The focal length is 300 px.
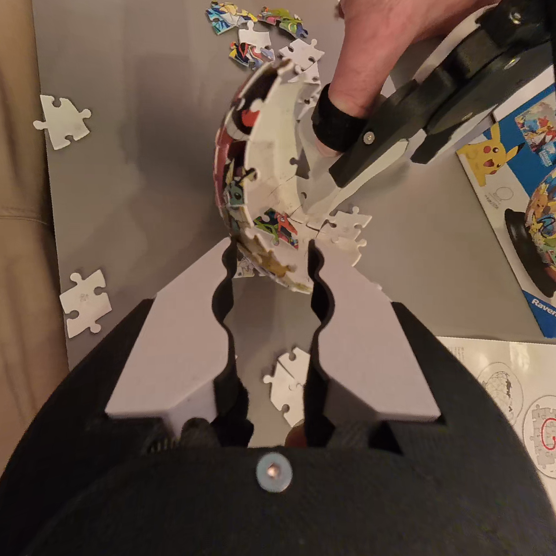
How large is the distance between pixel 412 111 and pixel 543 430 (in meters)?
0.288

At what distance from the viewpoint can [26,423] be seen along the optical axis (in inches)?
6.78

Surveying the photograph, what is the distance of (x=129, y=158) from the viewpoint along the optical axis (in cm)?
20.6

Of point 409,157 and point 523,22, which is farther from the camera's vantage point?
point 409,157

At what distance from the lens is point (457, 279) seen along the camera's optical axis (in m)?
0.260

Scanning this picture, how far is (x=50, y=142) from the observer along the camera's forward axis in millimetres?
193

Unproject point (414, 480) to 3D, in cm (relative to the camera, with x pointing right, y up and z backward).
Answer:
(2.3, -3.3, -5.0)

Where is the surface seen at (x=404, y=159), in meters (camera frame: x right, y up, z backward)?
(0.115, 0.109, -0.268)

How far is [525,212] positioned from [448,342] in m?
0.127

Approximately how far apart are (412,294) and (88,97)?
0.946ft

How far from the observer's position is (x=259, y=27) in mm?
252

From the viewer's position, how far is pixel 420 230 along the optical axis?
0.852ft

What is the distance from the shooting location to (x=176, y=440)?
6.7cm

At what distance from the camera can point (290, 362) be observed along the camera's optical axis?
21.0 cm

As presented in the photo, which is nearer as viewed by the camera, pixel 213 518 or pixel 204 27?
pixel 213 518

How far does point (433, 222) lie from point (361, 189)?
7.3 cm

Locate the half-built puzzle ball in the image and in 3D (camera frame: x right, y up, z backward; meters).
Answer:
[265,176], at (-0.007, 0.062, -0.177)

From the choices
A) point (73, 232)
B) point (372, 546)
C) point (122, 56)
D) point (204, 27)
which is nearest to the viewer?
point (372, 546)
